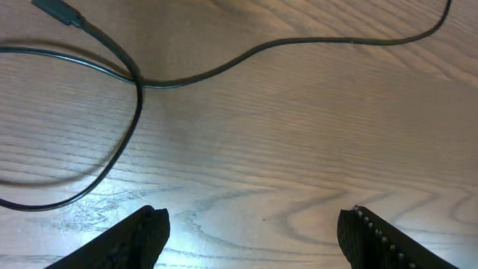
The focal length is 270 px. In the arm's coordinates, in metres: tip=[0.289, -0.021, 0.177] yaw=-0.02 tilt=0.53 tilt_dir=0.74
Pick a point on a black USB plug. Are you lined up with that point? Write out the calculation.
Black USB plug: at (51, 5)
Spot straight below the gripper: (179, 142)
Error right in the picture ≈ -0.098 m
Error up in the picture ≈ 0.116 m
Picture right, in the arm's axes = (cos(yaw), sin(yaw)) = (cos(-0.02), sin(-0.02)) = (1.000, -0.020)
Picture up, in the arm's axes = (-sin(yaw), cos(yaw)) = (0.020, 1.000)
Move = error right × picture right + error up × picture up = -0.098 × (1.000, -0.020) + 0.116 × (0.020, 1.000) = (-0.096, 0.118) m
Target = tip + move = (0.289, -0.021) + (-0.096, 0.118) = (0.193, 0.097) m
Length of the move = √((-0.096)² + 0.118²) = 0.152 m
Lined up (within 0.02 m)? 0.152 ≥ 0.02, so no
